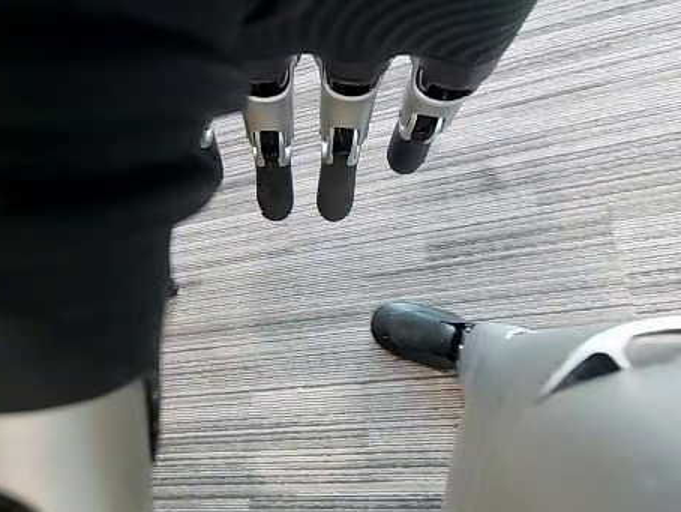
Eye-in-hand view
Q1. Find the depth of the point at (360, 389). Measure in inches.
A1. ~21.7 in.

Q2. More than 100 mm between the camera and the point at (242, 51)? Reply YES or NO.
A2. NO.

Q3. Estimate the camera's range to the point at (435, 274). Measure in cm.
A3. ~54.8 cm.

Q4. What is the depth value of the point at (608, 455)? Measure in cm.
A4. ~11.3 cm.

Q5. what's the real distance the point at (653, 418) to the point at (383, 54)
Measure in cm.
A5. ~9.6 cm.

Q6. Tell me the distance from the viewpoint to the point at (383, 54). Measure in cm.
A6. ~7.7 cm.

